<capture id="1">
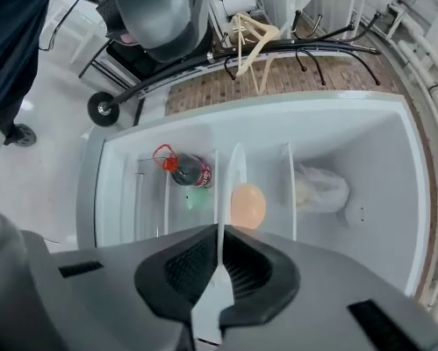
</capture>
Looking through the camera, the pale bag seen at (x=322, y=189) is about 348 mm away.
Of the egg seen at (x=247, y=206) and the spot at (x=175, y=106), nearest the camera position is the egg seen at (x=247, y=206).
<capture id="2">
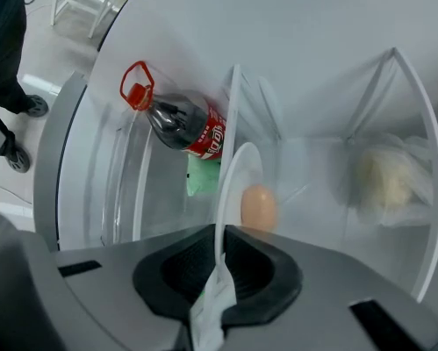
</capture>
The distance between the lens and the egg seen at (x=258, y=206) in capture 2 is 141 mm.
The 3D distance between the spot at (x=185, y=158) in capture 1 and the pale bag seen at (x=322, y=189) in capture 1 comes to 442 mm.
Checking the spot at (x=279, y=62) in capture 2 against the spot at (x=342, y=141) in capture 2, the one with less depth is the spot at (x=279, y=62) in capture 2.
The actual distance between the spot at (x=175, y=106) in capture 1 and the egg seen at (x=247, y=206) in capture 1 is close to 1162 mm.
